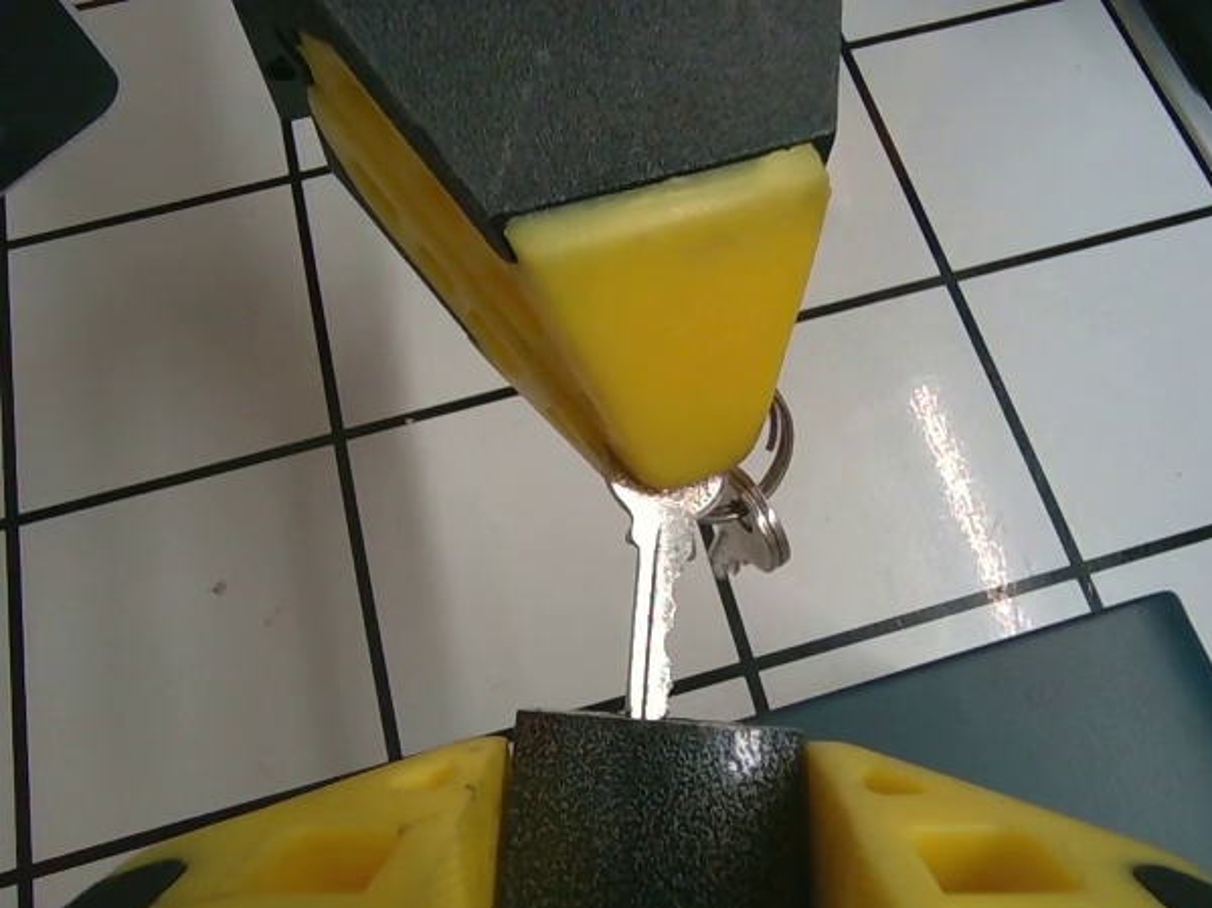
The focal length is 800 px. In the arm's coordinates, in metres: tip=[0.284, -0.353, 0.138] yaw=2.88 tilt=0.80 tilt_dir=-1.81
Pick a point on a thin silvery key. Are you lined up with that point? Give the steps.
Thin silvery key: pixel (648, 607)
Spot straight below the gripper: (655, 781)
Offset right in the picture ≈ 0.000 m
Offset up in the picture ≈ 0.020 m
Picture right, in the arm's axes = (cos(yaw), sin(yaw)) = (cos(2.88), sin(2.88)) = (-0.966, 0.259)
Picture up, in the arm's axes = (-sin(yaw), cos(yaw)) = (-0.259, -0.966)
Move = offset right × picture right + offset up × picture up = 0.000 × (-0.966, 0.259) + 0.020 × (-0.259, -0.966) = (-0.005, -0.019) m
New position = tip + move = (0.284, -0.353) + (-0.005, -0.019) = (0.279, -0.372) m
Length of the move = √((-0.005)² + (-0.019)²) = 0.01965 m
Lined up (within 0.02 m)? 0.01965 < 0.02, so yes
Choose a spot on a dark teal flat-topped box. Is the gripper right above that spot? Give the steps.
Dark teal flat-topped box: pixel (1053, 708)
Spot straight below the gripper: (655, 781)
Offset right in the picture ≈ 0.103 m
Offset up in the picture ≈ 0.016 m
Picture right, in the arm's axes = (cos(yaw), sin(yaw)) = (cos(2.88), sin(2.88)) = (-0.966, 0.259)
Picture up, in the arm's axes = (-sin(yaw), cos(yaw)) = (-0.259, -0.966)
Move = offset right × picture right + offset up × picture up = 0.103 × (-0.966, 0.259) + 0.016 × (-0.259, -0.966) = (-0.104, 0.011) m
New position = tip + move = (0.284, -0.353) + (-0.104, 0.011) = (0.180, -0.342) m
Length of the move = √((-0.104)² + 0.011²) = 0.105 m
Lined up (within 0.02 m)? 0.105 ≥ 0.02, so no
